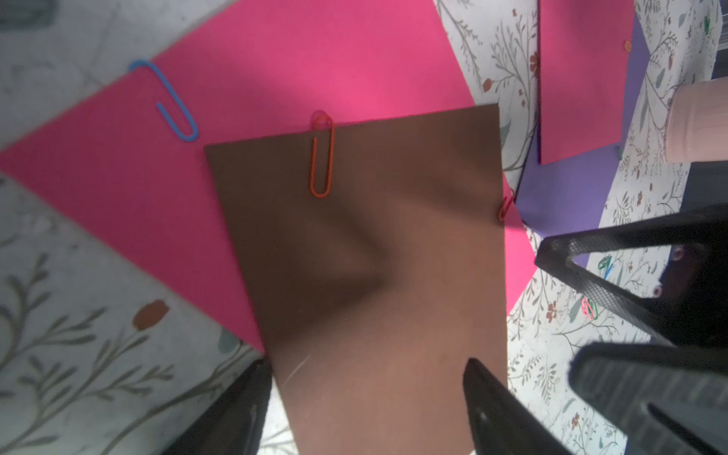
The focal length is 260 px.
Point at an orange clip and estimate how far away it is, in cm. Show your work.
Location: (509, 200)
Edges: (498, 219), (513, 190)
Size in pixels = √((513 - 498)² + (219 - 190)²) = 33 px
Real size ≈ 2.1 cm
Distance = focal length · real size / size in pixels = 260 · 2.1 / 33 = 16.5 cm
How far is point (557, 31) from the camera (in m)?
0.169
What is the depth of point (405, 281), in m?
0.129
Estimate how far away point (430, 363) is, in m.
0.146
